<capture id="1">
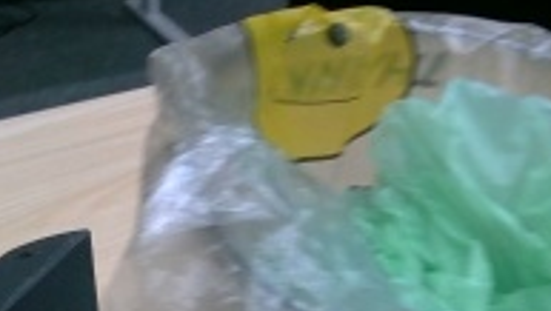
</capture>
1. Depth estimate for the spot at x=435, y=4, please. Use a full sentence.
The photo places the spot at x=435, y=4 at a depth of 5.4 feet.
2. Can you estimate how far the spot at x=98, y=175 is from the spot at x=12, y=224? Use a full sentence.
The spot at x=12, y=224 and the spot at x=98, y=175 are 0.2 feet apart.
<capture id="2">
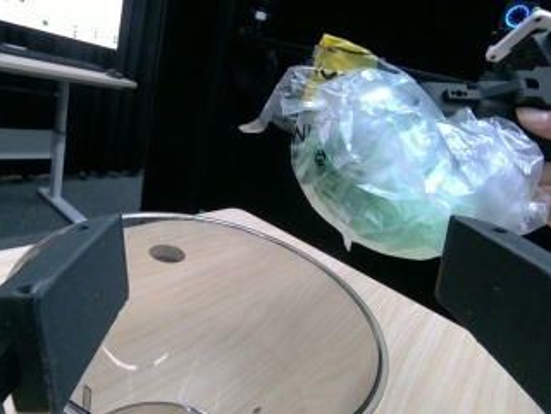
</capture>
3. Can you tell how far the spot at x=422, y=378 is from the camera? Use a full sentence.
The camera sees the spot at x=422, y=378 at a depth of 1.4 feet.
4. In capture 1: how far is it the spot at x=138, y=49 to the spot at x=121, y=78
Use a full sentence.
The distance of the spot at x=138, y=49 from the spot at x=121, y=78 is about 0.6 feet.
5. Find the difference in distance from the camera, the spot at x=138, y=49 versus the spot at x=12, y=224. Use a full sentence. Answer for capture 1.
From the camera, the spot at x=138, y=49 is more distant than the spot at x=12, y=224 by 5.6 feet.
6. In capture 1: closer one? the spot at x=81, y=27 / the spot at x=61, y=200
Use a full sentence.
Of the spot at x=81, y=27 and the spot at x=61, y=200, the lower depth value goes to the spot at x=61, y=200.
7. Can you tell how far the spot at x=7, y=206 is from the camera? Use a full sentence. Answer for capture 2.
The spot at x=7, y=206 lies at roughly 5.9 feet from the camera.
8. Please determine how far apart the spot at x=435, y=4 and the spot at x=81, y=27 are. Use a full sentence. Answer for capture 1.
The estimated distance from the spot at x=81, y=27 to the spot at x=435, y=4 is 3.9 feet.
